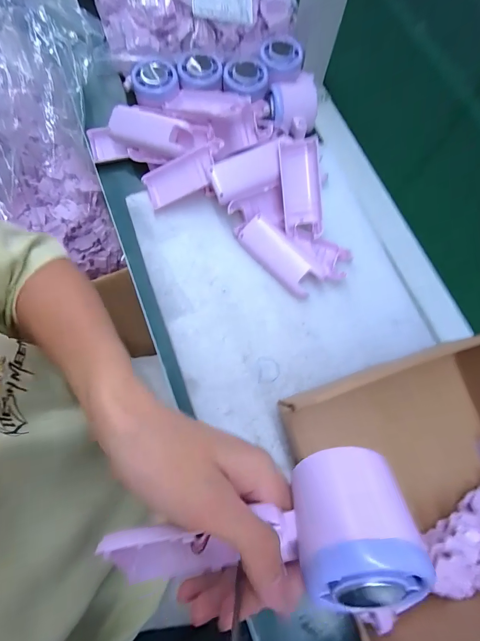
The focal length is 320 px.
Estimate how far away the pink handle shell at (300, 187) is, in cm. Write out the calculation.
Edges: (306, 138), (314, 238)
True span ≈ 11.2 cm
Span in pixels = √((314 - 306)² + (238 - 138)²) = 100 px
Distance from the camera = focal length · true span / span in pixels = 320 · 11.2 / 100 = 35.8 cm
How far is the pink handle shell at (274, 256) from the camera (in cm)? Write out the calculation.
Edges: (238, 229), (306, 294)
True span ≈ 10.6 cm
Span in pixels = √((306 - 238)² + (294 - 229)²) = 94 px
Distance from the camera = focal length · true span / span in pixels = 320 · 10.6 / 94 = 36.1 cm
